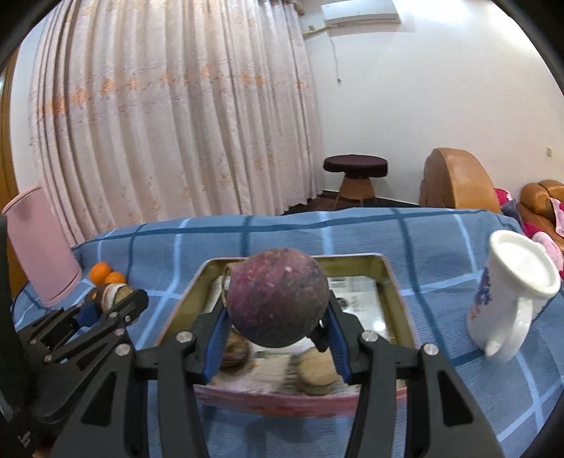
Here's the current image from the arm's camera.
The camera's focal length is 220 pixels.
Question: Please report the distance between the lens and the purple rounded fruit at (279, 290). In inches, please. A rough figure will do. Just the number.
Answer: 3

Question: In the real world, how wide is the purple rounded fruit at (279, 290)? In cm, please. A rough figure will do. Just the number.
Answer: 5

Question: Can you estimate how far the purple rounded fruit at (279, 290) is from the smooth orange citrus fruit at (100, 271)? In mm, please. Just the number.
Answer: 370

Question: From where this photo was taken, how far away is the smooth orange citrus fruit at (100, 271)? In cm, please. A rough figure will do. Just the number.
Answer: 29

